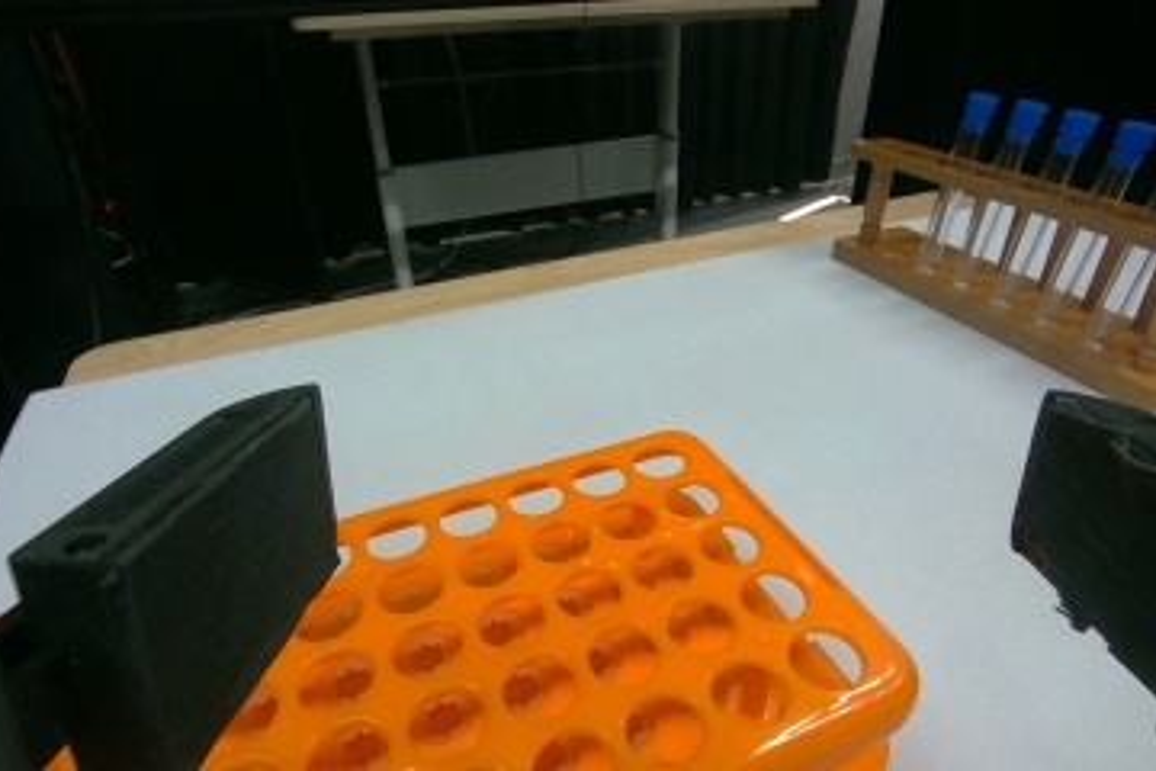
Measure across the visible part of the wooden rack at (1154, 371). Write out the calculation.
Real size ≈ 9.2 cm
Edge pixels: (1021, 351), (1066, 187)
Size in the image = √((1066 − 1021)² + (351 − 187)²) = 170 px
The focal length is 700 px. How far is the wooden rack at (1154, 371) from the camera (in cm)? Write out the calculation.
Distance = focal length × real size ÷ size in the image = 700 × 9.2 ÷ 170 = 37.9 cm
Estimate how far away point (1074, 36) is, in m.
1.132
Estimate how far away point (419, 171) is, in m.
1.699
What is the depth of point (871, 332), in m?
0.427
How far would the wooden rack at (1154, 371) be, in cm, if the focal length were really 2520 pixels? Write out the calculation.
Distance = focal length × real size ÷ size in the image = 2520 × 9.2 ÷ 170 = 136.4 cm
